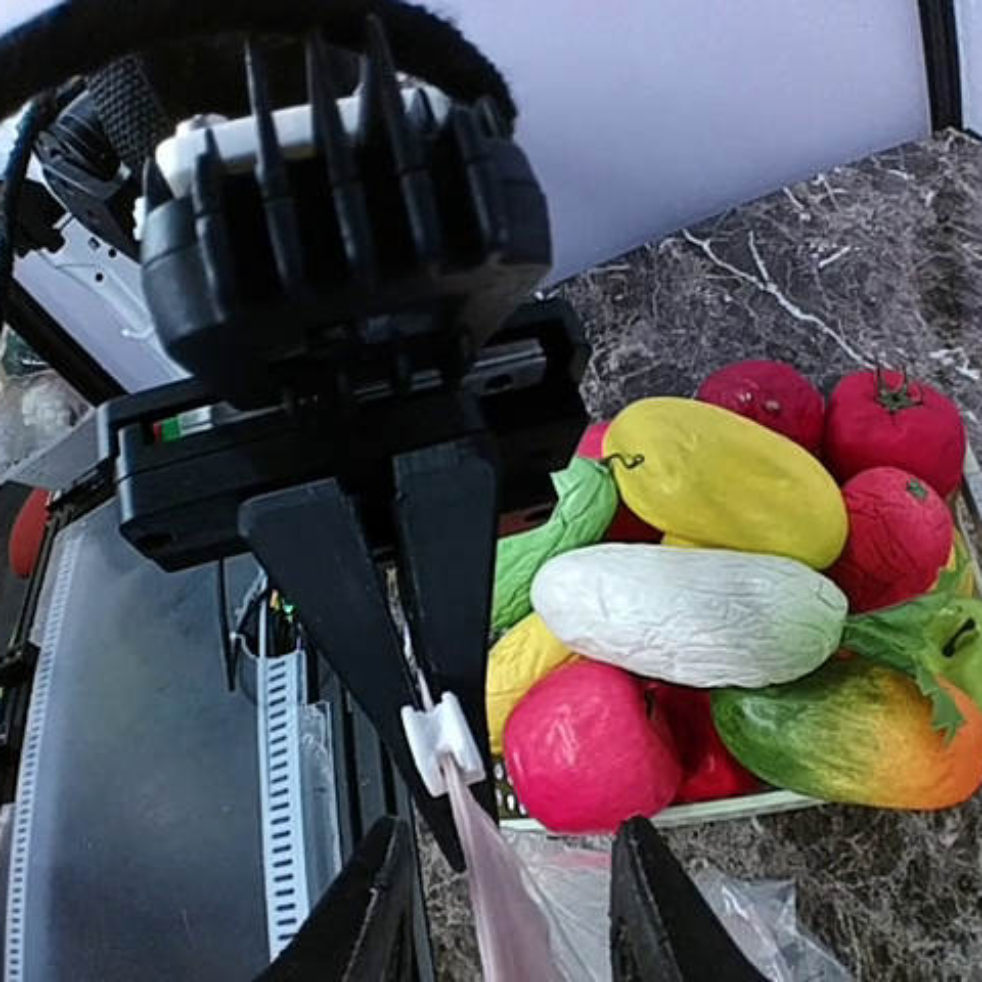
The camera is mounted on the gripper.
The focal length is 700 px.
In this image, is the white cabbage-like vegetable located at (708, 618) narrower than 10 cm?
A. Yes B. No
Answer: A.
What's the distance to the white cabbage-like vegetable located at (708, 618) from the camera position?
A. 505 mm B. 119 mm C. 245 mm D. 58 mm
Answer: C.
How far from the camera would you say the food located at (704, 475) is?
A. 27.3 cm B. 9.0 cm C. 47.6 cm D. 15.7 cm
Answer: A.
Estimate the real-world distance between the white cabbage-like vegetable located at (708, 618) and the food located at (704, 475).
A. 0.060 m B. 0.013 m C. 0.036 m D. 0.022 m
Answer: A.
